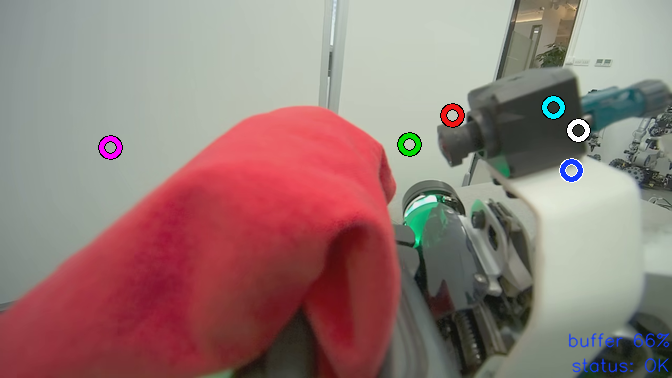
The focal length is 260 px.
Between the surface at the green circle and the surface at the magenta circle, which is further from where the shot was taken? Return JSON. {"estimate": "surface at the green circle"}
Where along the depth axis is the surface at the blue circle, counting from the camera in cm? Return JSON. {"estimate_cm": 7.9}
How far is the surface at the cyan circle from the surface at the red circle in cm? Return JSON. {"estimate_cm": 130.2}
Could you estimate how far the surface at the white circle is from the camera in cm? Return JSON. {"estimate_cm": 7.7}
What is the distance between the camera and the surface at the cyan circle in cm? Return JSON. {"estimate_cm": 7.7}
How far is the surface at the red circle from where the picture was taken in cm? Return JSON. {"estimate_cm": 124.7}
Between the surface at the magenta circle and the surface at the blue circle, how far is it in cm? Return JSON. {"estimate_cm": 79.9}
